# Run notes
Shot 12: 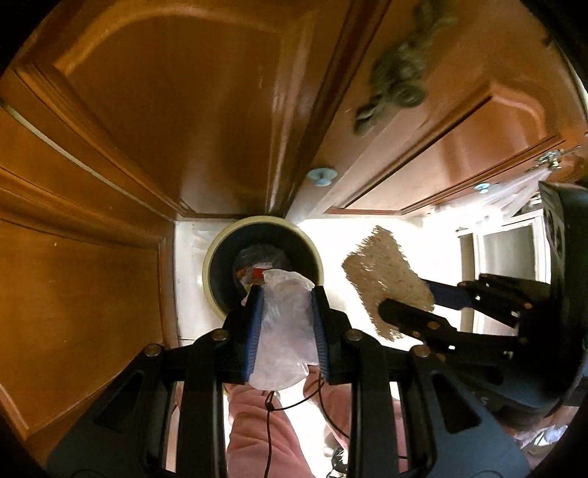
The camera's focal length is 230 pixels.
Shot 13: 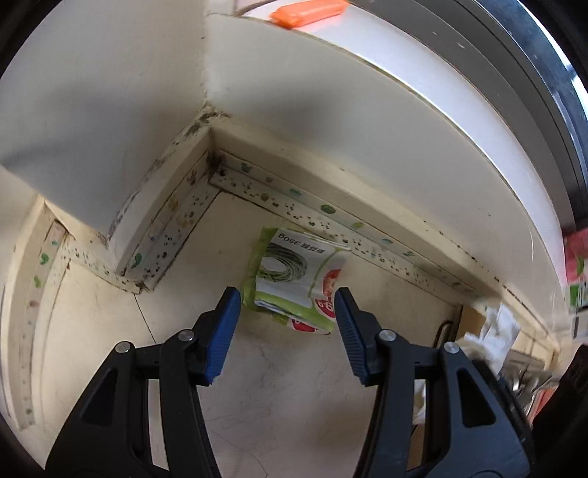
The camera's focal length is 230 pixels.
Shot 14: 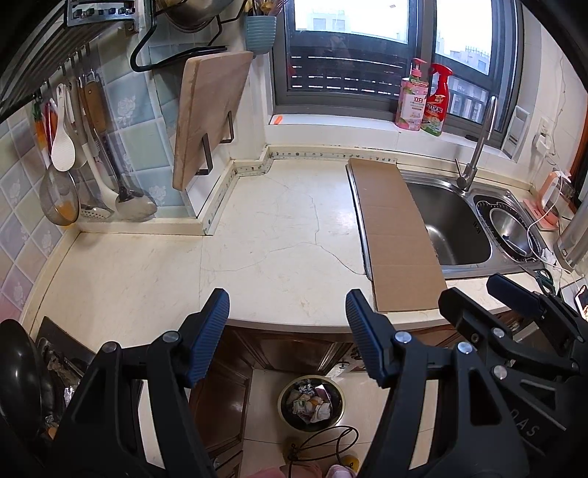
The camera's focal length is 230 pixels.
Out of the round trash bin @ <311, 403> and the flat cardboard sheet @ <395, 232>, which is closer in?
The flat cardboard sheet.
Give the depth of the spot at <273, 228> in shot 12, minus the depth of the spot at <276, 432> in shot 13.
12.8 inches.
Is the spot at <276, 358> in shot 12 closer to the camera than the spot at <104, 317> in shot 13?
Yes.
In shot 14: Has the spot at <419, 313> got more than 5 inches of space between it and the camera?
Yes.
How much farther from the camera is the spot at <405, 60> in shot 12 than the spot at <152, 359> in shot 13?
1.0 inches.
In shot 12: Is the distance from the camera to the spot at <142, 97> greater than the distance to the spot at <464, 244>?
No.
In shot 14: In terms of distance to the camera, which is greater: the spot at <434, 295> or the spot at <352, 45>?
The spot at <352, 45>.
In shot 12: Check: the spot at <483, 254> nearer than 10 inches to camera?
No.
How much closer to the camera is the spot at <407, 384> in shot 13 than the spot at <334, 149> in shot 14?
25.5 inches.
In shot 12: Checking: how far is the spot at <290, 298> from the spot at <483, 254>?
37.5 inches.
